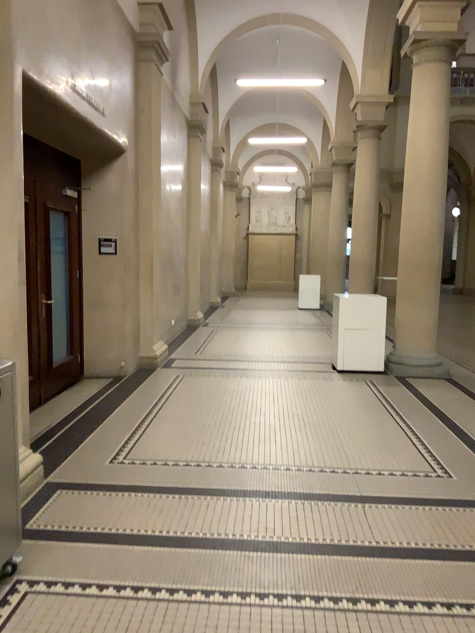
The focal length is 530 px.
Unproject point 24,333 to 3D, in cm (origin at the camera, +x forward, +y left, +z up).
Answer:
(339, 138, -12)

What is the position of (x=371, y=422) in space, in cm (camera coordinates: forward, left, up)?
(475, -119, -98)

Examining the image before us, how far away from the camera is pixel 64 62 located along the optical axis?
4.29 metres

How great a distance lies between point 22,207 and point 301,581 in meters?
2.63

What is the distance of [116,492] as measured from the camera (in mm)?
3291

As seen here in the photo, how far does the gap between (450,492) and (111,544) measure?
2.20 meters

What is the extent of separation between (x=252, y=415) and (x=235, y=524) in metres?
2.01

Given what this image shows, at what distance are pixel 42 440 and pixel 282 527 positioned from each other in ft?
7.28

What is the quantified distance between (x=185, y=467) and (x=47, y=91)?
3008 millimetres

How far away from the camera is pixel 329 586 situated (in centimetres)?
239

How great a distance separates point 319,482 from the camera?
11.4 feet

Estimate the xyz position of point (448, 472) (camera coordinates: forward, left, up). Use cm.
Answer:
(371, -148, -111)

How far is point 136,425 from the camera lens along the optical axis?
461 centimetres

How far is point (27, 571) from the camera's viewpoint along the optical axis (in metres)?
2.45

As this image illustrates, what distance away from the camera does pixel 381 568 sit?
2.44 metres

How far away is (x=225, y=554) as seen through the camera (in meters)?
2.61

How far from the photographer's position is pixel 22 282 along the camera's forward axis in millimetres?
3305
